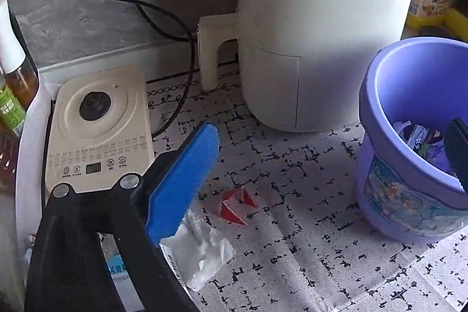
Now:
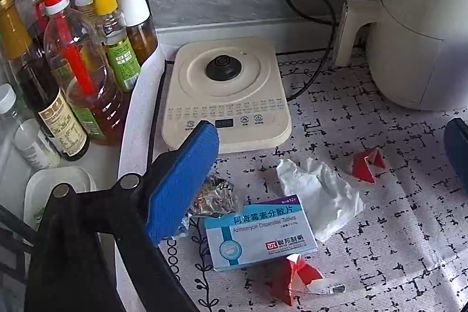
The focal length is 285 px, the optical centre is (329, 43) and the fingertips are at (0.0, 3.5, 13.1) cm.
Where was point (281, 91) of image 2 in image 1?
[145, 127]
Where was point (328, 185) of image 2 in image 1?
[195, 231]
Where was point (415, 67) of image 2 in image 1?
[277, 88]
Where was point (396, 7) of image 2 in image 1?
[248, 21]
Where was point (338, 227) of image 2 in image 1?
[208, 276]
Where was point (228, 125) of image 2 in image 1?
[96, 169]
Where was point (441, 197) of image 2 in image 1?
[326, 236]
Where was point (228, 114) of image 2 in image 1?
[97, 158]
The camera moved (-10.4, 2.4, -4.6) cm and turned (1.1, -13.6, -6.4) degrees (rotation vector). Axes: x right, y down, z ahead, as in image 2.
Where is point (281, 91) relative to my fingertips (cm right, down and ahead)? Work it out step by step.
Same point in image 1: (145, 127)
Lens distortion: too large to triangulate
Estimated depth ≈ 38.8 cm
Right of the camera ≈ -6.7 cm
Down from the camera ≈ 6.8 cm
From the fingertips = (right, down, depth) - fingertips = (-6.7, 6.8, 38.8) - (0.0, 3.5, 13.1) = (-6.7, 3.3, 25.7) cm
Between the fingers? no
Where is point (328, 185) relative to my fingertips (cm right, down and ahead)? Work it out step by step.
Same point in image 1: (195, 231)
Lens distortion: too large to triangulate
Estimated depth ≈ 28.9 cm
Right of the camera ≈ 0.0 cm
Down from the camera ≈ 15.9 cm
From the fingertips = (right, down, depth) - fingertips = (0.0, 15.9, 28.9) - (0.0, 3.5, 13.1) = (0.0, 12.4, 15.8) cm
Between the fingers? no
